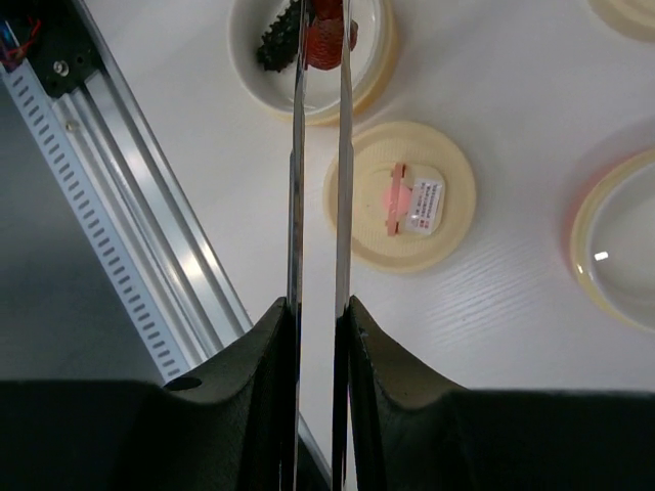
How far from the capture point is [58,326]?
1.496 feet

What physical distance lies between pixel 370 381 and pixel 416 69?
0.273m

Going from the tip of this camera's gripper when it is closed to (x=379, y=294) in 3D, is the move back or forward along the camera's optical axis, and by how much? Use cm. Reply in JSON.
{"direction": "forward", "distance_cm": 19.0}

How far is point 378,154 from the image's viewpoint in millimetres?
302

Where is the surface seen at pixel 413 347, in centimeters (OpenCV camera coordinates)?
(7.3, 8.3, 33.9)

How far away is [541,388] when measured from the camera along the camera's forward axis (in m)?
0.314

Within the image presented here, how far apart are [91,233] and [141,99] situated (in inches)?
5.94

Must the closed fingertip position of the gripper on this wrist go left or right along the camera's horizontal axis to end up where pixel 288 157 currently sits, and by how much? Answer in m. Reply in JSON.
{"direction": "left", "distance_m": 0.030}

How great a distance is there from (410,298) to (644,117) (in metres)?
0.201

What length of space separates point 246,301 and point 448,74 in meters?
0.258

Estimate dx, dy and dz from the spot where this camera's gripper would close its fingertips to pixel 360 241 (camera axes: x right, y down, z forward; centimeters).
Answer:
(3.0, -2.6, 17.3)

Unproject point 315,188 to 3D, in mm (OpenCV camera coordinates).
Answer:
(-10, -50, 337)

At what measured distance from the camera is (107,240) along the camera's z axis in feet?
1.351

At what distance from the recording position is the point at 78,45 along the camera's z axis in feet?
1.210

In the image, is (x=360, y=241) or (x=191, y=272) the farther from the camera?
(x=191, y=272)

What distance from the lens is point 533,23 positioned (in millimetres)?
268

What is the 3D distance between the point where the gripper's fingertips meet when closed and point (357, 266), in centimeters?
19.2

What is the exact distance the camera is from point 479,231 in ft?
0.999

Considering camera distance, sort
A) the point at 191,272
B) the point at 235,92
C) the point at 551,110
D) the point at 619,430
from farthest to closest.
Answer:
the point at 191,272 → the point at 235,92 → the point at 551,110 → the point at 619,430

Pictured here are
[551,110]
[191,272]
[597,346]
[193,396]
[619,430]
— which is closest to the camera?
[619,430]

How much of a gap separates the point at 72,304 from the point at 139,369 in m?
0.107

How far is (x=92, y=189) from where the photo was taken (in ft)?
1.328

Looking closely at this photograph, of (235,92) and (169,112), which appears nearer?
(235,92)

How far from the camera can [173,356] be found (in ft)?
1.368

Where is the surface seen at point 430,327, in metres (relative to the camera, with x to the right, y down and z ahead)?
(0.085, 0.065, 0.331)

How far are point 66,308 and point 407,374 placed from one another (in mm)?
483

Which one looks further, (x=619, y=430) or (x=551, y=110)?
(x=551, y=110)
